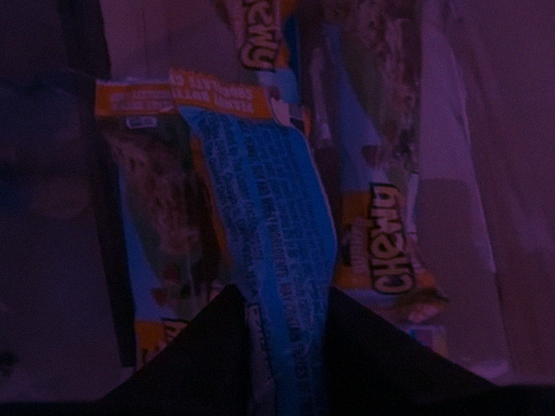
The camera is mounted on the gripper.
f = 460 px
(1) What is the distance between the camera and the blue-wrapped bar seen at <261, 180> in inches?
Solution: Approx. 3.8 inches.
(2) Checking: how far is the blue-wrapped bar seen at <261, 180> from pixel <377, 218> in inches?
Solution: Approx. 1.8 inches.
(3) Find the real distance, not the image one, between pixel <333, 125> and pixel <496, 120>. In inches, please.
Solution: Approx. 2.4 inches.
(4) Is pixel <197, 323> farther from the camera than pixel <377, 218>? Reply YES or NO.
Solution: NO.
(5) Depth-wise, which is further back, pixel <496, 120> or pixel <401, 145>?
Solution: Pixel <496, 120>.
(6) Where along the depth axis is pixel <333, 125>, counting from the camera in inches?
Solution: Approx. 5.3 inches.
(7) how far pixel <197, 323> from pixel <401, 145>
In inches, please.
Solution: Approx. 3.3 inches.
